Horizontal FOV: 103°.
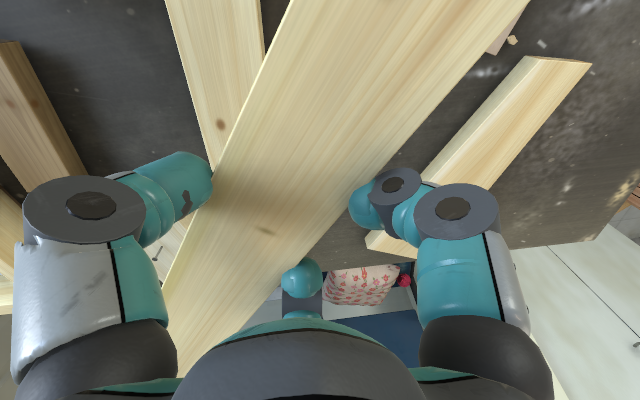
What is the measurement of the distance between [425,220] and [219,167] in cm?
7.5

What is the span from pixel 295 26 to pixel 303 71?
0.012m

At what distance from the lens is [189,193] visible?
3.54 inches

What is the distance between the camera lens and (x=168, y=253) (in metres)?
0.255

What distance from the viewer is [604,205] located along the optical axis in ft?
1.009

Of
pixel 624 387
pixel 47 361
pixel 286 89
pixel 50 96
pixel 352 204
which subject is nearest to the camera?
pixel 47 361

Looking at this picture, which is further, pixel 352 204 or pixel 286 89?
pixel 352 204

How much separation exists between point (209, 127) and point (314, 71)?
0.154 meters

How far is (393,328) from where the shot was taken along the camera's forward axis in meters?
1.131

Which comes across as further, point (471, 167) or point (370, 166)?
point (471, 167)

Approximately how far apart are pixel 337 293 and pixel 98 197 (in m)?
1.090

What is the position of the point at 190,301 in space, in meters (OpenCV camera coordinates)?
(-0.076, 0.060, 0.150)

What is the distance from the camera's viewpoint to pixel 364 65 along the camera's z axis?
0.078 m

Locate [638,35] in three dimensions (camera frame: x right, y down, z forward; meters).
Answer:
(0.247, -0.127, 0.198)

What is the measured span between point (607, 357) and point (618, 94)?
131.8cm

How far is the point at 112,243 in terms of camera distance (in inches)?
2.38

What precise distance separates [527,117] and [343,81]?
0.216m

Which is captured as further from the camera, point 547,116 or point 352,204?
point 547,116

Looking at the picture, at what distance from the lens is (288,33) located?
0.072 metres

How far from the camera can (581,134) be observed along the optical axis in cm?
24.7

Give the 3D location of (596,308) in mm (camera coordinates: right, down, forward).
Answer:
(1204, 473, 1114)

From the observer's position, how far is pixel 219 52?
17.3 centimetres

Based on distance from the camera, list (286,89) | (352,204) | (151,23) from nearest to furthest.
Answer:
(286,89) → (352,204) → (151,23)
